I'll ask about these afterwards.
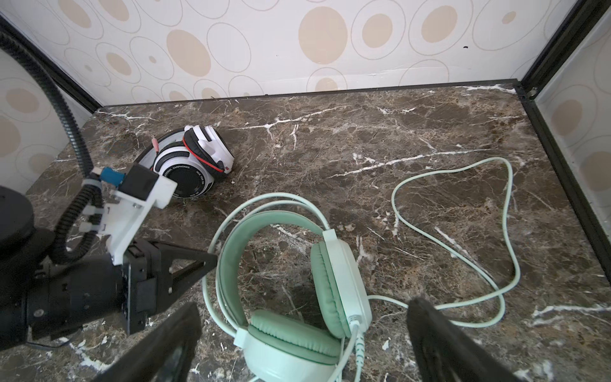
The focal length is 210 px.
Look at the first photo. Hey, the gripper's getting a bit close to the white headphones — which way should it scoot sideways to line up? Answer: Left.
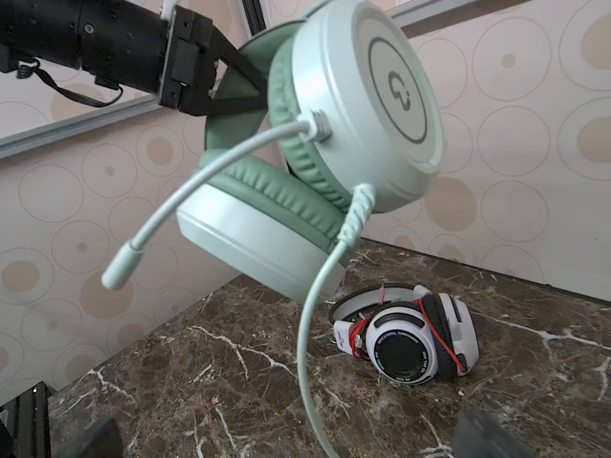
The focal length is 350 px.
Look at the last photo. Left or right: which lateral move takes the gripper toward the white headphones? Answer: Right.
